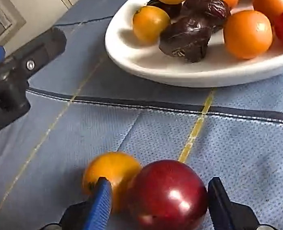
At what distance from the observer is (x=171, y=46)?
0.184 metres

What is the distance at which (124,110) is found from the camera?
0.714 ft

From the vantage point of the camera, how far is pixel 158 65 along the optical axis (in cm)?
21.3

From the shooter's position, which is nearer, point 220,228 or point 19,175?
point 220,228

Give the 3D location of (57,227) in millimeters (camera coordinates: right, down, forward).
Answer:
(-31, 40, 81)

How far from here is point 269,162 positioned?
0.126 metres

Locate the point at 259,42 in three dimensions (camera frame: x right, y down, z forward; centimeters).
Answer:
(7.9, -4.9, 15.0)

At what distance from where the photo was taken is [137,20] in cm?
22.9

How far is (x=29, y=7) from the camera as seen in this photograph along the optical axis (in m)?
1.230

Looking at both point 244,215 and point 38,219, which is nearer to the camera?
point 244,215

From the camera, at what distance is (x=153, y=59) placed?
224 mm

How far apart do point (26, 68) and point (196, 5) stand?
0.143 meters

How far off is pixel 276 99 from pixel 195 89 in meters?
0.066

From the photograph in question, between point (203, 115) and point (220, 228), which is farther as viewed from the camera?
point (203, 115)

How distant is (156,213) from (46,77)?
30.8 centimetres

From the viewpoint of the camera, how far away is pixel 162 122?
0.187 metres

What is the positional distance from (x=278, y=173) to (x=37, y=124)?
0.256 metres
